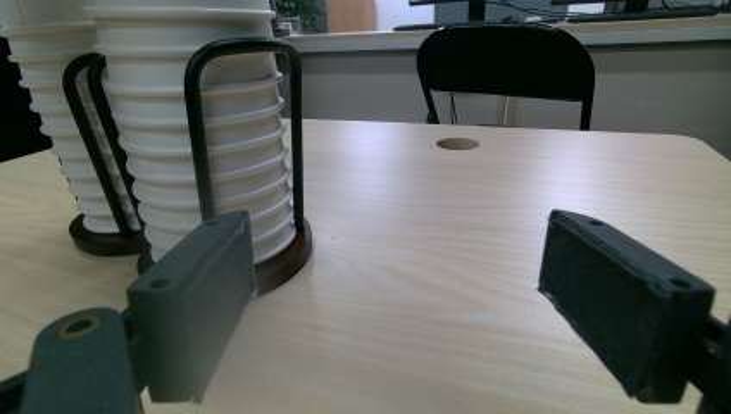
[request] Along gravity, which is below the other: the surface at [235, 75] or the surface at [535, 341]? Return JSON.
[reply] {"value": "surface at [535, 341]"}
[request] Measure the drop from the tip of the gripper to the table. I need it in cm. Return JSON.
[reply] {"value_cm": 7.9}
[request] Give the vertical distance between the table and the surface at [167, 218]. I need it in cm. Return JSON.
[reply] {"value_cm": 5.1}
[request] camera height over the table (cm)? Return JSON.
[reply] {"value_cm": 13.5}
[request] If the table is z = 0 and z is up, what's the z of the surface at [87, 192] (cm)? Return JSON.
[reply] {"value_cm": 4.4}
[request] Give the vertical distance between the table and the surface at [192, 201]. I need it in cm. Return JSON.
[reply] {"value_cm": 6.1}
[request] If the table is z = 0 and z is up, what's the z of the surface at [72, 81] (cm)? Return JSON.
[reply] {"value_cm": 11.5}
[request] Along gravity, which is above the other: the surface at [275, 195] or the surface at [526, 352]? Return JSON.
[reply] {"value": "surface at [275, 195]"}
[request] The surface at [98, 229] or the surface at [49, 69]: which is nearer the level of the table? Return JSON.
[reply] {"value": "surface at [98, 229]"}
